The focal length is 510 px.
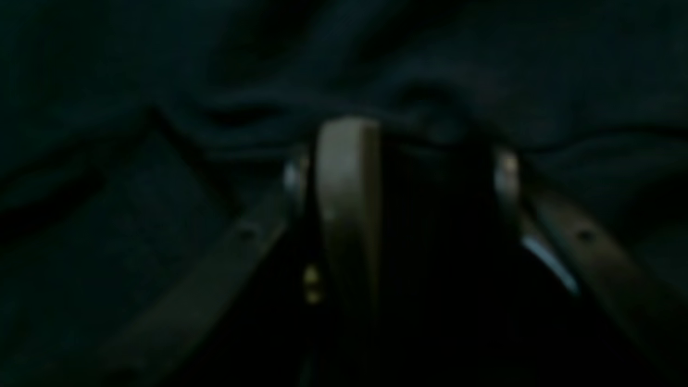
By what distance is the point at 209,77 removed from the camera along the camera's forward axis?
138 millimetres

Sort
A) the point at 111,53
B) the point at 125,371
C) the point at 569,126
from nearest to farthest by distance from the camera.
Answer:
the point at 125,371, the point at 569,126, the point at 111,53

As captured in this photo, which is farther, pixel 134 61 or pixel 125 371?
pixel 134 61

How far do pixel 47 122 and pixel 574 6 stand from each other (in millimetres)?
141

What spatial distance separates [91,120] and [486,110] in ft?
0.344

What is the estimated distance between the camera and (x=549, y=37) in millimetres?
118

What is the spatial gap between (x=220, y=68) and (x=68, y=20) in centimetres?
4.8

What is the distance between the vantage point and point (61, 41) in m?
0.152

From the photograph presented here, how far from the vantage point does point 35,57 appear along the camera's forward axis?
0.152 metres

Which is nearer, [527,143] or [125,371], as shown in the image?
[125,371]

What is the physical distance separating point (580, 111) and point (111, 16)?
0.127 meters

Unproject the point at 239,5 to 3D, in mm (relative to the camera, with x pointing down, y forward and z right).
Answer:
(-49, 137, -26)

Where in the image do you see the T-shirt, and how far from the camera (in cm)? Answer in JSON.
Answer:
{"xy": [567, 3], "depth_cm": 11.8}

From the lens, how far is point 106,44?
0.491 feet

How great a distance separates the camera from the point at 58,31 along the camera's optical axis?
152 millimetres

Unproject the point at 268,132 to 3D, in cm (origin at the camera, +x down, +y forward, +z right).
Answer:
(-1.5, 13.2, -1.8)

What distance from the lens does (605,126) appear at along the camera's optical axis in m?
0.111

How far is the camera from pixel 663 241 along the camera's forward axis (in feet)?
0.343
